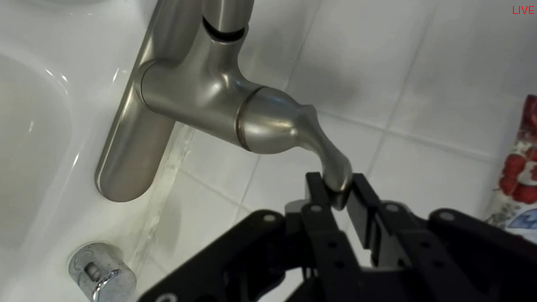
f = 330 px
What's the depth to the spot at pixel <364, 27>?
approximately 284 mm
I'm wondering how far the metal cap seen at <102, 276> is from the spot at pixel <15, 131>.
approximately 150 mm
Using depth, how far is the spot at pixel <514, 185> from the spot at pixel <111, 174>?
approximately 330 mm
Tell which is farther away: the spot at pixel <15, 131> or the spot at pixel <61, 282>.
the spot at pixel <61, 282>
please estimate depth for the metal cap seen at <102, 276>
approximately 307 mm
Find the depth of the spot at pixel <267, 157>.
approximately 322 mm
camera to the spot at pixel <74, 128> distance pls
approximately 310 mm
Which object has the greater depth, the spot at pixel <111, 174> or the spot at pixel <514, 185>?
the spot at pixel <111, 174>
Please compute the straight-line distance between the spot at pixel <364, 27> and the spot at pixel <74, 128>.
approximately 278 mm
